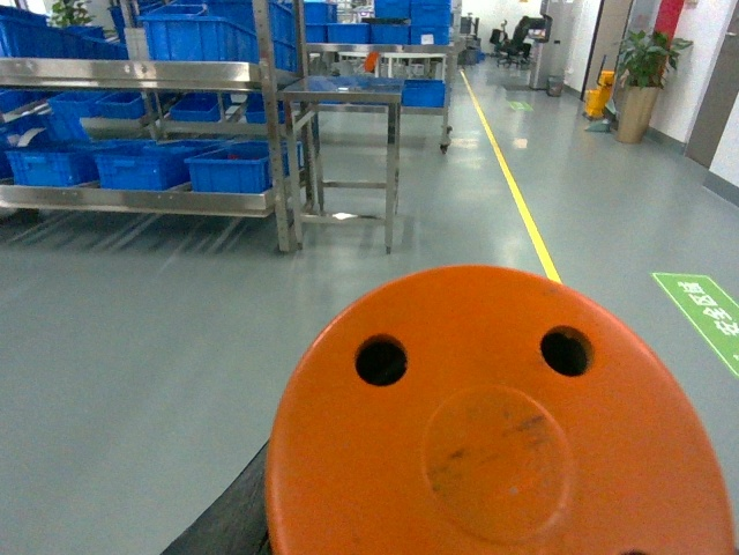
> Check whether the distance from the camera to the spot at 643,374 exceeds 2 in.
yes
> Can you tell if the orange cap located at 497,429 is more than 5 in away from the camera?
no
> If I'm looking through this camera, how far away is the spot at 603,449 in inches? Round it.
3
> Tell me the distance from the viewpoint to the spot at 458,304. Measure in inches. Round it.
3
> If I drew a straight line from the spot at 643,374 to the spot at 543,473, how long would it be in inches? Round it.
1
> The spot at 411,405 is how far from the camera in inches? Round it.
3
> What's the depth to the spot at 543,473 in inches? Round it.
3
